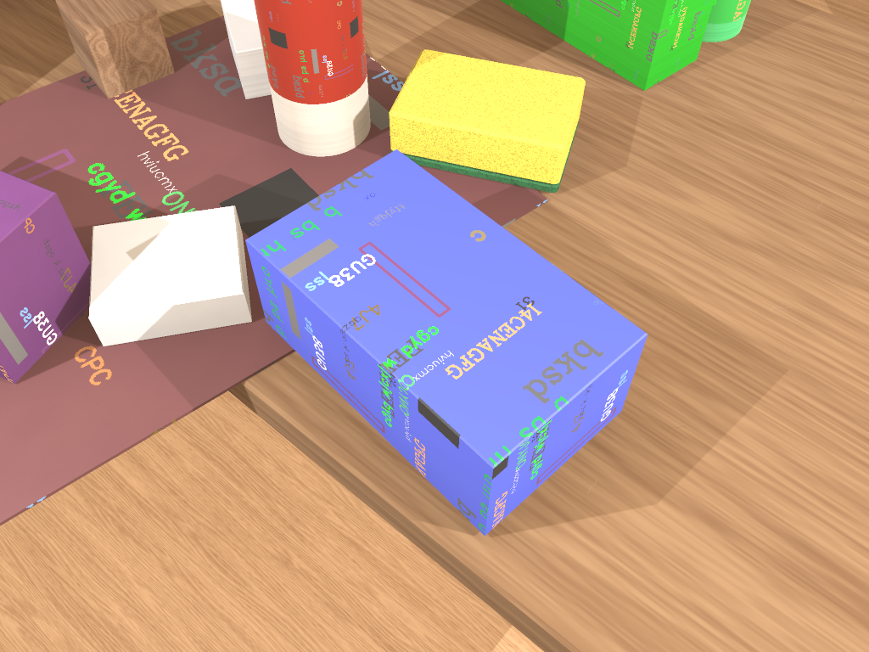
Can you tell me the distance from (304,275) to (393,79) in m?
0.245

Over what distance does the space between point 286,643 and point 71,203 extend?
721 millimetres

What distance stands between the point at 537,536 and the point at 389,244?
14.9 cm

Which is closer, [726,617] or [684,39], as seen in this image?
[726,617]

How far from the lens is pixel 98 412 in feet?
1.337

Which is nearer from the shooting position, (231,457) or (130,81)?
(130,81)

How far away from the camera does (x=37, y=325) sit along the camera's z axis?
416 millimetres

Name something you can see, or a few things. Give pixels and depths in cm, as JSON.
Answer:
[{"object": "box", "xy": [168, 276], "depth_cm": 42.8}, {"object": "cube", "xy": [117, 42], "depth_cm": 53.4}]

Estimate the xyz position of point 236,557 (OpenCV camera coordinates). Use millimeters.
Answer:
(-265, 309, 1109)

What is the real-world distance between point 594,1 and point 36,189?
373 millimetres

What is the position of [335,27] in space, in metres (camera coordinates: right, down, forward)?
(-0.054, -0.164, 0.456)

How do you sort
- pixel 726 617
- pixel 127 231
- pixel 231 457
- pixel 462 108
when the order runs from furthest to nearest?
pixel 231 457 → pixel 462 108 → pixel 127 231 → pixel 726 617

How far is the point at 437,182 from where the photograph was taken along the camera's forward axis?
414 millimetres

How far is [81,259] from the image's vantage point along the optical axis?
0.428 metres

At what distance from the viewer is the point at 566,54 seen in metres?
0.592

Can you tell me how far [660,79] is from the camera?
571 millimetres

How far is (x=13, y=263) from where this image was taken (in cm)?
38.7

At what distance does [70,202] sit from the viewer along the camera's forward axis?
19.54 inches
